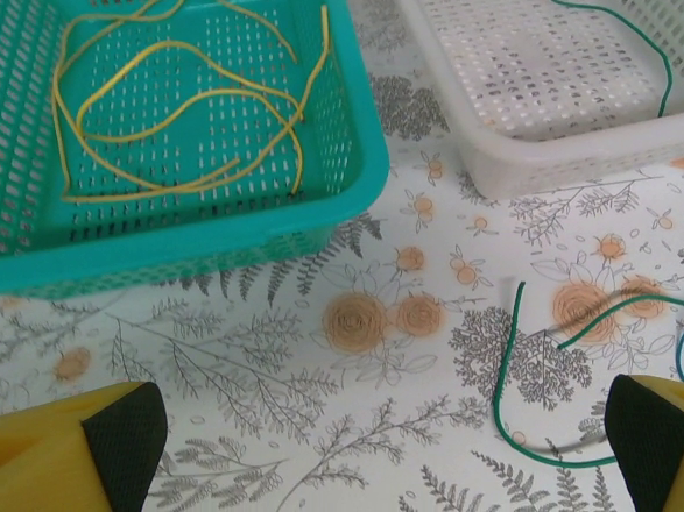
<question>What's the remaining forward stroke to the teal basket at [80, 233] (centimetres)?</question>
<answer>21.2 cm</answer>
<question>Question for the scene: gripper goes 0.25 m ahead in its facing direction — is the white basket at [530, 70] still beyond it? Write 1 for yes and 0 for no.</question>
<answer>1</answer>
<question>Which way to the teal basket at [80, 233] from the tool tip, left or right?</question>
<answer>Left</answer>
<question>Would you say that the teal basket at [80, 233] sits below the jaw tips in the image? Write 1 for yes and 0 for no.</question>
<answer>0</answer>
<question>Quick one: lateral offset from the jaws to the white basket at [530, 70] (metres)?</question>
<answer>0.130 m to the right</answer>
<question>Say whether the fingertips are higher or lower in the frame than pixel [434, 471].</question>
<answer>Higher</answer>
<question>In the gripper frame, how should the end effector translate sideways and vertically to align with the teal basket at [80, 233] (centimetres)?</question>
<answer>20.8 cm to the left, then 6.5 cm down</answer>
